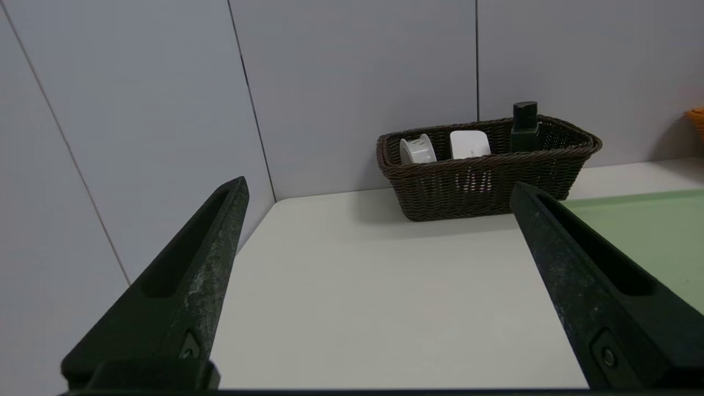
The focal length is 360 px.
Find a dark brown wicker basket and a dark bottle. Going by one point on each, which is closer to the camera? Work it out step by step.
Dark brown wicker basket: pixel (448, 188), depth ≈ 49.3 cm
Dark bottle: pixel (524, 132), depth ≈ 57.1 cm
Depths: 49.3 < 57.1
Closer to the camera: dark brown wicker basket
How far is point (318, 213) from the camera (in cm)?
62.0
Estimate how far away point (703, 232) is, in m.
0.387
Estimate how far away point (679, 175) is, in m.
0.538
